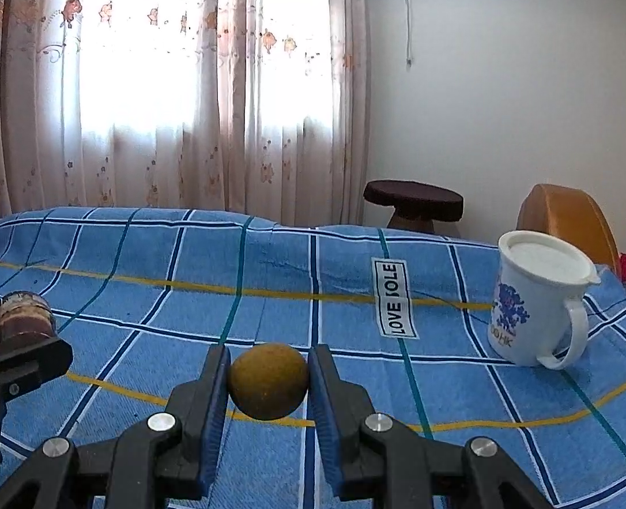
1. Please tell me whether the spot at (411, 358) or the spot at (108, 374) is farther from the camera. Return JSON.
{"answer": "spot at (411, 358)"}
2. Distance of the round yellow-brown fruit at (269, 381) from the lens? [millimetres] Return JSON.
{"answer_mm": 102}
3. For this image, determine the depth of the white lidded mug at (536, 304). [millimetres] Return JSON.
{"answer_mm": 243}
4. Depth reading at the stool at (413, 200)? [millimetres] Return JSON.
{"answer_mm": 1901}
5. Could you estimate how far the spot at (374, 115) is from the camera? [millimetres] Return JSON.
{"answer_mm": 2401}
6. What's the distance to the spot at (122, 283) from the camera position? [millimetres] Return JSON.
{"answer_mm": 346}
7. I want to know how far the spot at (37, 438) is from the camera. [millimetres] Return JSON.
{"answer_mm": 148}
